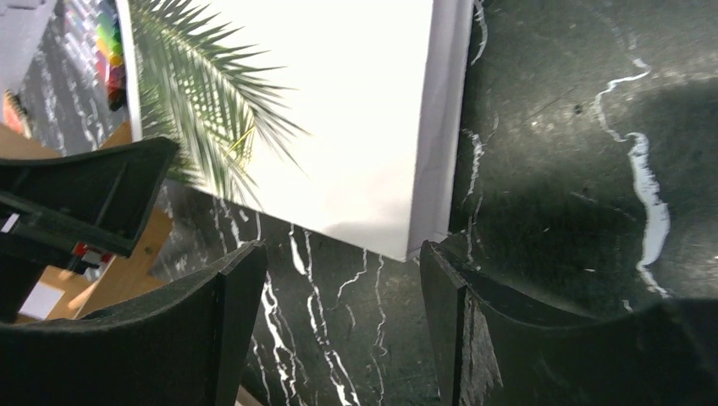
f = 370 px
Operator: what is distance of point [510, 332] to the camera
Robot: It's 6.2 centimeters away.
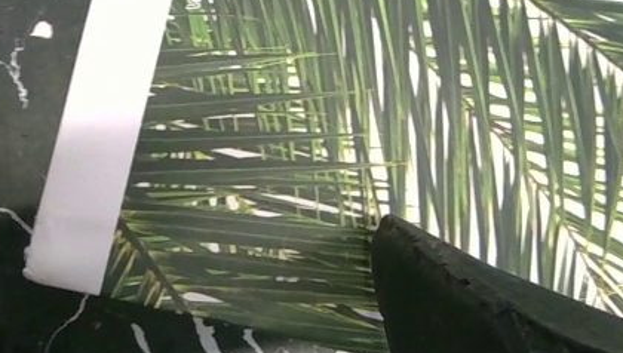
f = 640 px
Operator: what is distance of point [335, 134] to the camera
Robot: It's 15.7 centimeters away.
